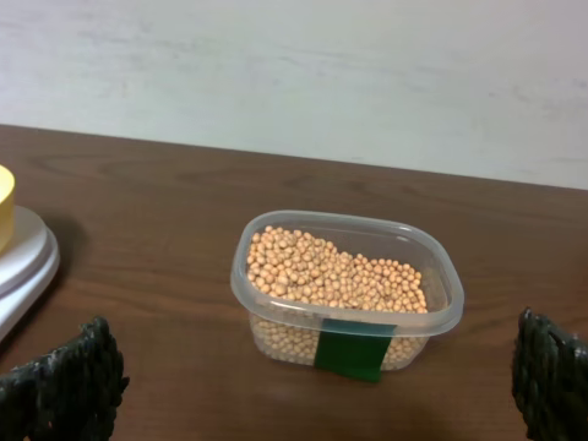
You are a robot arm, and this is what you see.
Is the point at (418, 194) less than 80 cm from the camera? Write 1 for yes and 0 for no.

1

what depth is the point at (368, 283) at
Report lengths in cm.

about 29.7 cm

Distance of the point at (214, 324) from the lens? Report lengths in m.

about 0.317 m

